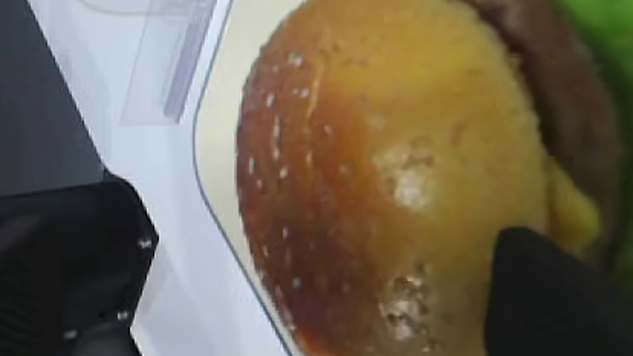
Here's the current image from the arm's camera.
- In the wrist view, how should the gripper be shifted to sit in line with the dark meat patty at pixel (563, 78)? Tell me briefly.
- 2.1 inches to the right and 0.9 inches up.
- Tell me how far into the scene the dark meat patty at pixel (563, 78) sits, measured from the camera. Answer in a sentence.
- The camera is 5.5 inches from the dark meat patty at pixel (563, 78).
